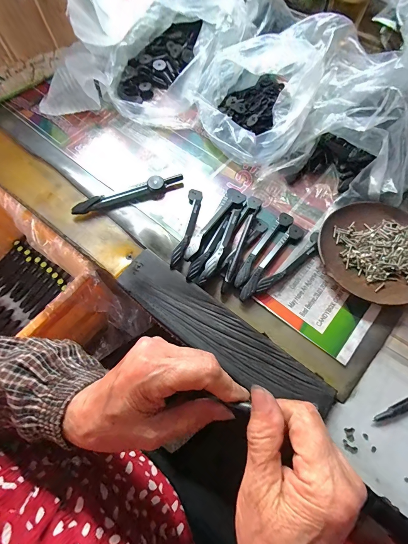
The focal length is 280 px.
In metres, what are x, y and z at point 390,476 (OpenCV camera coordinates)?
(0.149, 0.164, 0.228)

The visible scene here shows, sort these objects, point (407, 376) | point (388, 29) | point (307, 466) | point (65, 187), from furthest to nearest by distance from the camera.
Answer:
point (388, 29) → point (65, 187) → point (407, 376) → point (307, 466)

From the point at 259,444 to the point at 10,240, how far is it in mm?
762

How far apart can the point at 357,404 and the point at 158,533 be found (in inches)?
8.98

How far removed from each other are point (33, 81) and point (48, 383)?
457 millimetres

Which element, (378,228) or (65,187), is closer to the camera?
(378,228)

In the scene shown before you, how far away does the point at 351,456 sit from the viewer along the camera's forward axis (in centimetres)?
23.4

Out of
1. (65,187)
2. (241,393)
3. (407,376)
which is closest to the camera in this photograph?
(241,393)

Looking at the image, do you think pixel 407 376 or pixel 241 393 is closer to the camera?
pixel 241 393

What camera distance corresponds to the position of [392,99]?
0.909ft

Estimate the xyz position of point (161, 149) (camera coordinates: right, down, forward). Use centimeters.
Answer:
(-5.7, -16.4, 37.9)

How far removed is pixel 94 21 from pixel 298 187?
1.199 ft

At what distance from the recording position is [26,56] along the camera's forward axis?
407 mm

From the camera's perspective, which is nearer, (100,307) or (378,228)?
(378,228)

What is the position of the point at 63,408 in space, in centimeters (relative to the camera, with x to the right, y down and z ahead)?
(-9.9, 9.6, 20.0)

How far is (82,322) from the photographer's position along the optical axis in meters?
0.56

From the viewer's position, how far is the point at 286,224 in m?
0.31

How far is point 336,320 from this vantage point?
276 mm

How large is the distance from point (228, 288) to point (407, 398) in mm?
182

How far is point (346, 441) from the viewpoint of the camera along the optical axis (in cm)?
23.8

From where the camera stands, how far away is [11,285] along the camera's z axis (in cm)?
67.7

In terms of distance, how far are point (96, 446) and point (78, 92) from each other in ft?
1.47

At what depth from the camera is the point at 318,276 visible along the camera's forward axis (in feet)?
0.97
